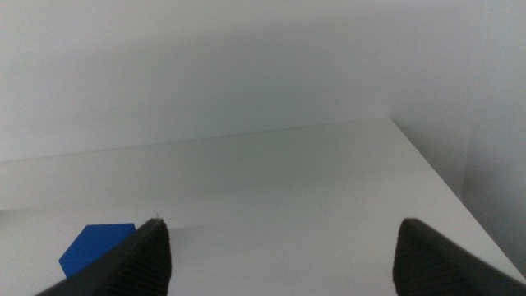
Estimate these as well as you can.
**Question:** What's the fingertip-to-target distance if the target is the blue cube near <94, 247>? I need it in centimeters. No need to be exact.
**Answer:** approx. 28 cm

